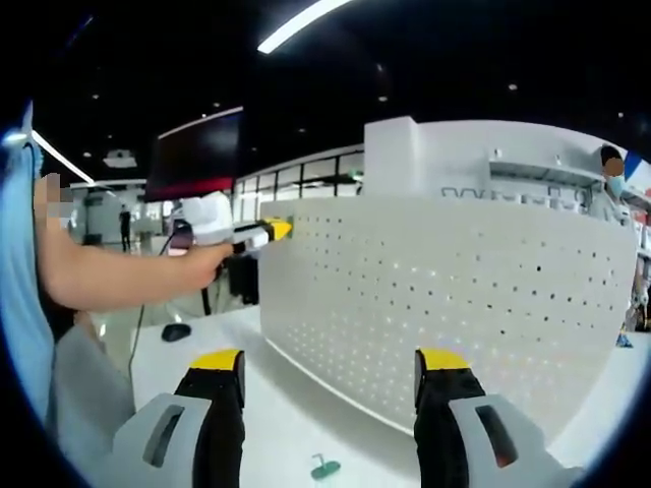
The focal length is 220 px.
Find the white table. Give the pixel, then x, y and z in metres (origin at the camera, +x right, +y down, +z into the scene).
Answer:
(285, 408), at (-0.081, 0.288, 0.315)

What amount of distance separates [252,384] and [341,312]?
25.2 cm

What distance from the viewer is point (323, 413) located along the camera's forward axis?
0.311 meters

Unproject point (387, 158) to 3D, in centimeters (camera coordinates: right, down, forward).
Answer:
(75.8, -123.4, 259.4)

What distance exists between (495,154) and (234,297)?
3554 mm

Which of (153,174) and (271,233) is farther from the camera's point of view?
(153,174)

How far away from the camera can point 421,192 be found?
2.529 m

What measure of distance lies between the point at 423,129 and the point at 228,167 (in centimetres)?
270.7

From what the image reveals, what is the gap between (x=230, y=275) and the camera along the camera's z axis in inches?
113.10

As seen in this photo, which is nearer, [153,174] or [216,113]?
[216,113]

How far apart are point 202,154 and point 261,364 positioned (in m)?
0.767

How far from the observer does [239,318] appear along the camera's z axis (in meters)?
0.658

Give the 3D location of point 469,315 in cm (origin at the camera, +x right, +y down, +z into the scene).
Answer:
(16.1, 7.4, 20.4)

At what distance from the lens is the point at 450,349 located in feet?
0.719

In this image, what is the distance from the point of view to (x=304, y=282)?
1.329 feet

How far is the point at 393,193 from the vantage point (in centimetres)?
257.9

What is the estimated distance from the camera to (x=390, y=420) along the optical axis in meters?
0.280

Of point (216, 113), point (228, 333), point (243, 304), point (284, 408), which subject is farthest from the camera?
point (243, 304)
